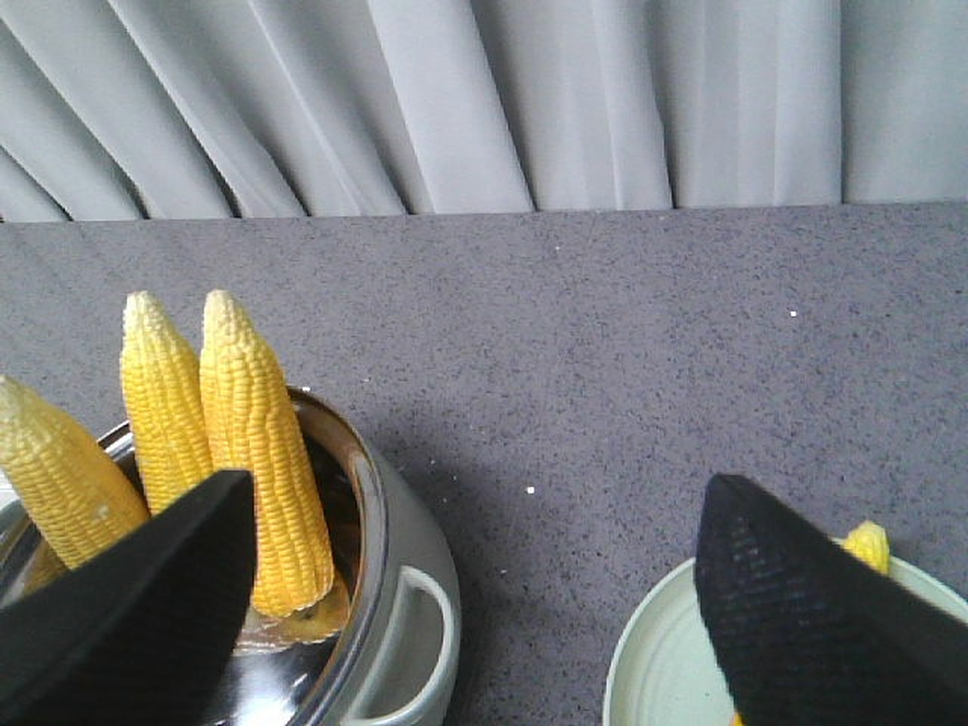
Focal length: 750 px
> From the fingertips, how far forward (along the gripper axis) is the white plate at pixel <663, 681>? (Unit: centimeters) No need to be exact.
21 centimeters
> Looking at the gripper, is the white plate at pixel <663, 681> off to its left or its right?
Right
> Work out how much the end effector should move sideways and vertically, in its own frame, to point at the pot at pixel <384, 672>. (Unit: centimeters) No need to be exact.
4 centimeters to the left, 18 centimeters down
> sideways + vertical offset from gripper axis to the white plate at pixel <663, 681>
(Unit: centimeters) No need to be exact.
10 centimeters to the right, 24 centimeters down
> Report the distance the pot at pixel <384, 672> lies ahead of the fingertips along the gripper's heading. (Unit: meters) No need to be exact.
0.16 meters
